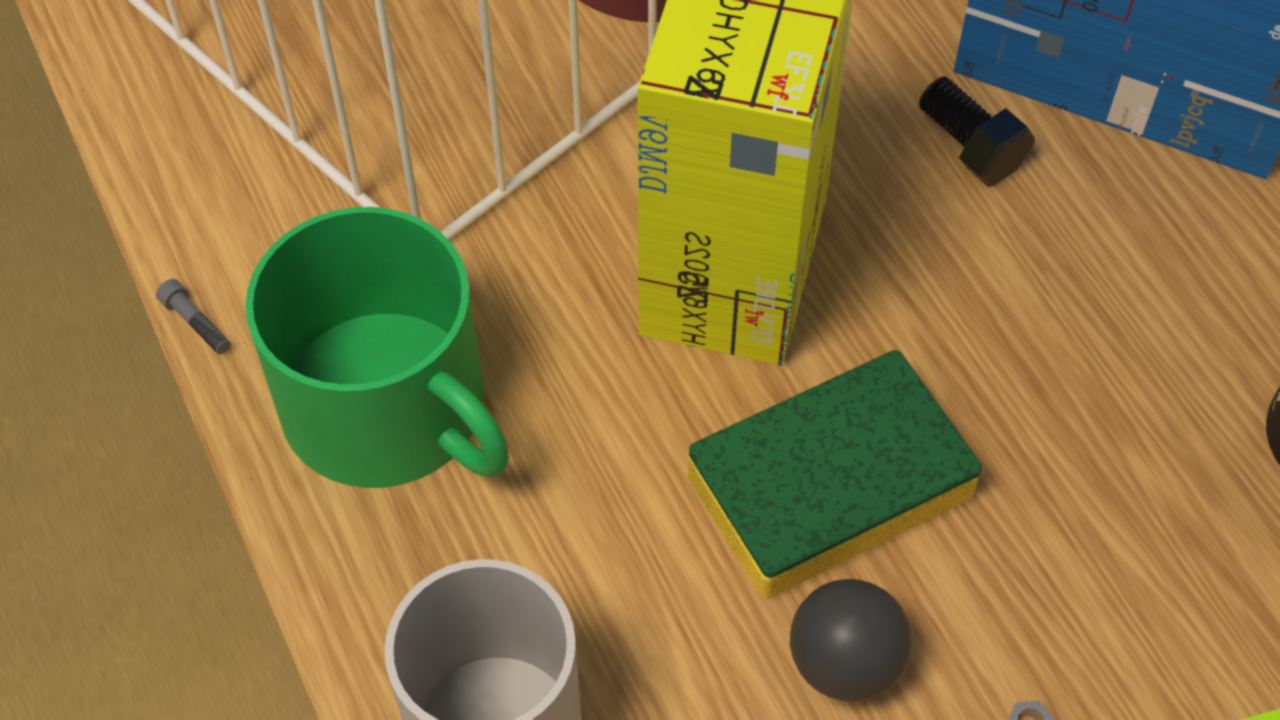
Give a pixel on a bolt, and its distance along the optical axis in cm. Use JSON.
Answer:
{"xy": [191, 314], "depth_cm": 81.1}

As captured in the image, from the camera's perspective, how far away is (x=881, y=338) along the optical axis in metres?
0.81

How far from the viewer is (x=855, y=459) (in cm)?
75.3

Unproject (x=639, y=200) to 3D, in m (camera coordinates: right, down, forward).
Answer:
(0.000, -0.064, 0.733)

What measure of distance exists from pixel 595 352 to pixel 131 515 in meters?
0.89

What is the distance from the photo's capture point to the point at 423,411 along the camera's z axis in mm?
738

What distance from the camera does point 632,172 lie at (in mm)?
865

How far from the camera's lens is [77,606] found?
5.059 ft

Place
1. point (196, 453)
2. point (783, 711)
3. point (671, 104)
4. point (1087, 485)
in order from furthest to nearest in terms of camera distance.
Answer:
point (196, 453) → point (1087, 485) → point (783, 711) → point (671, 104)

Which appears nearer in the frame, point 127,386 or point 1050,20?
point 1050,20

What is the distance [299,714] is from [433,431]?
803 mm

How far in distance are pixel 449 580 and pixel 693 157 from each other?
184mm

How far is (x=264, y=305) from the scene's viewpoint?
29.55 inches

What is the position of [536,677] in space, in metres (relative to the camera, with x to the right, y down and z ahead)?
(-0.041, 0.125, 0.726)

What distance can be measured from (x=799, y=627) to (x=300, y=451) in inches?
8.84

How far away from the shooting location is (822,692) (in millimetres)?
706

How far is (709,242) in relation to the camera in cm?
74.4

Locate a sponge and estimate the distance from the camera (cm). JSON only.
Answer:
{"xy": [832, 472], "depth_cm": 74.9}

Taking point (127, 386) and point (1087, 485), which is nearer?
point (1087, 485)
